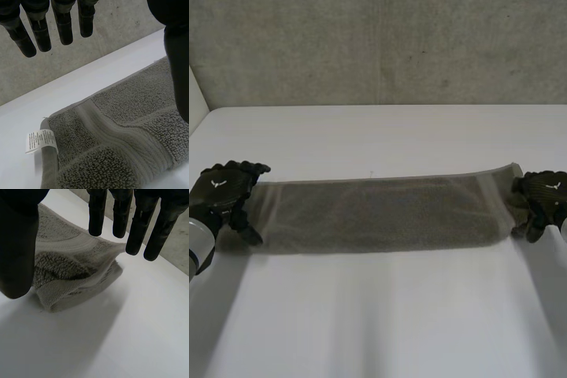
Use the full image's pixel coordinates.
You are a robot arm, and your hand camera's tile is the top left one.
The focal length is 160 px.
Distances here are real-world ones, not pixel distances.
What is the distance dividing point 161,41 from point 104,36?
0.240m

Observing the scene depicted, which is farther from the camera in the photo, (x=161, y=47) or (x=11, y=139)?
(x=161, y=47)

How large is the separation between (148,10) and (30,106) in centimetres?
67.2

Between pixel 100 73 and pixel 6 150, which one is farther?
pixel 100 73

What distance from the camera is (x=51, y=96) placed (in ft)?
1.684

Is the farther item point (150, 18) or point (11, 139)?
point (150, 18)

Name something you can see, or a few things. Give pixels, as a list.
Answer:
- white label (41,141)
- towel (130,130)

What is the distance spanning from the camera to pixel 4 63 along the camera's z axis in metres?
0.578

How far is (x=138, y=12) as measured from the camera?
713 mm

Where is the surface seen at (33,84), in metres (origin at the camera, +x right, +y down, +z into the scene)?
(-0.254, -0.043, 0.637)

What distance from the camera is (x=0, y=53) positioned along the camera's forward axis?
565 millimetres

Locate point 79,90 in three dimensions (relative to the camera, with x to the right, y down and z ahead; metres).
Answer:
(-0.047, -0.012, 0.483)

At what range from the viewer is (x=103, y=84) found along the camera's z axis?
1.536ft

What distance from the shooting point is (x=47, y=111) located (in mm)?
430

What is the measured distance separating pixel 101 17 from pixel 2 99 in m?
0.534

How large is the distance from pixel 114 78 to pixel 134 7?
16.87 inches

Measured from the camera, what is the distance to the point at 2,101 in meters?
0.613

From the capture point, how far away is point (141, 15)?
72.2 centimetres
